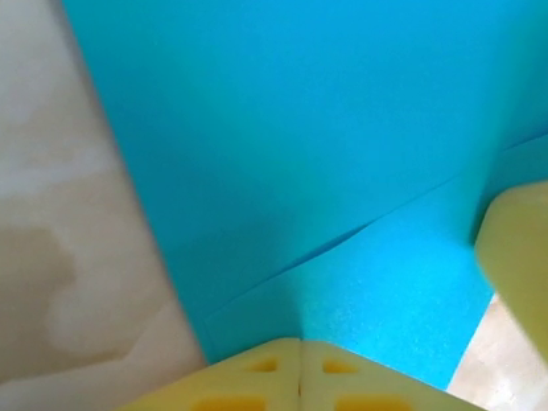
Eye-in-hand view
Q1. How far does pixel x=61, y=365 lie from the point of view of this shot?
A1. ~7.7 cm

Q2. Work out how far pixel x=503, y=196 is from the camera's viewpoint.
A2. ~10.2 cm

Q3. What is the depth value of pixel x=460, y=101?
A3. ~9.1 cm

Q4. Checking: how far is pixel x=291, y=381 from my camera right now?
A4. ~7.6 cm

Q5. Say the depth of pixel x=284, y=19.
A5. ~7.2 cm

Q6. How far does pixel x=367, y=160 lie from the point of view of this shot?
A6. ~8.7 cm

